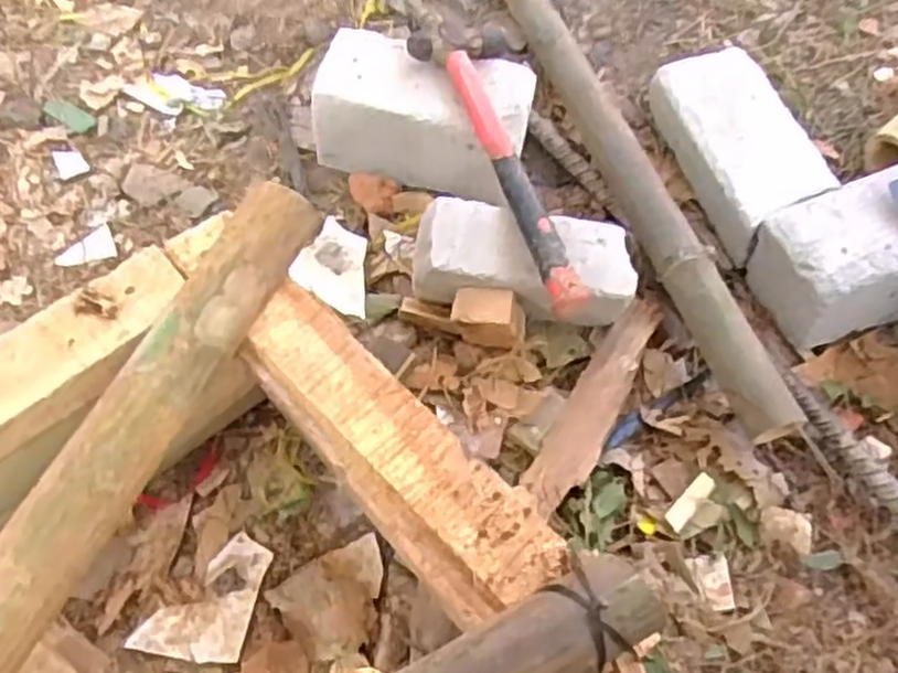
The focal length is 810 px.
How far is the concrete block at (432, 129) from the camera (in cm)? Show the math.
Edges: (311, 92), (525, 137)
True size parallel to the image plane ≈ 21.3 cm
Apparent size = √((525 - 311)² + (137 - 92)²) = 219 px
Depth = focal length · true size / apparent size = 810 · 21.3 / 219 = 78.8 cm
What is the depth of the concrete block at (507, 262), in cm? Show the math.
Edges: (415, 245), (637, 281)
True size parallel to the image plane ≈ 19.1 cm
Apparent size = √((637 - 415)² + (281 - 245)²) = 225 px
Depth = focal length · true size / apparent size = 810 · 19.1 / 225 = 68.8 cm
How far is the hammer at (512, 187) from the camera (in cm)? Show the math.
Edges: (424, 26), (581, 305)
True size parallel to the image plane ≈ 27.5 cm
Apparent size = √((581 - 424)² + (305 - 26)²) = 320 px
Depth = focal length · true size / apparent size = 810 · 27.5 / 320 = 69.6 cm
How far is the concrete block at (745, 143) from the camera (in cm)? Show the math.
Edges: (732, 47), (741, 266)
True size parallel to the image plane ≈ 21.5 cm
Apparent size = √((741 - 732)² + (266 - 47)²) = 219 px
Depth = focal length · true size / apparent size = 810 · 21.5 / 219 = 79.5 cm
